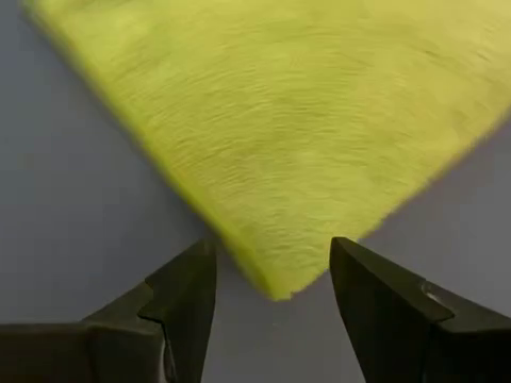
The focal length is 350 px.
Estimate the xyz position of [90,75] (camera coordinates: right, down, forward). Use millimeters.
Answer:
(-59, -41, 120)

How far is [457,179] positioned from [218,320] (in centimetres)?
13.2

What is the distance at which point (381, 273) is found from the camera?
80 millimetres

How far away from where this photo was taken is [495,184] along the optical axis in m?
0.180

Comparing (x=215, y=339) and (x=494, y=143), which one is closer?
(x=215, y=339)

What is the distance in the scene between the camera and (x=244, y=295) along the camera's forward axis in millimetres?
134

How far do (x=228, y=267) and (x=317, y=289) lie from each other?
40 mm

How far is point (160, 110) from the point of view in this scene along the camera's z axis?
12.3 centimetres

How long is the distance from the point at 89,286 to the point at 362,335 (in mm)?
91

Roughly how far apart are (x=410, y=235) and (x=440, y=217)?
0.020 metres

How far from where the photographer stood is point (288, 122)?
5.30 inches

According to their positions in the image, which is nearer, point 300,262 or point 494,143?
point 300,262

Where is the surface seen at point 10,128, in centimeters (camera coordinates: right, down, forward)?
(-8.3, -2.1, 11.3)

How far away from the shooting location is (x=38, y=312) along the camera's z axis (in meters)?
0.111

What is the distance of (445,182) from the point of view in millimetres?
168

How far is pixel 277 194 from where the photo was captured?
0.432 ft
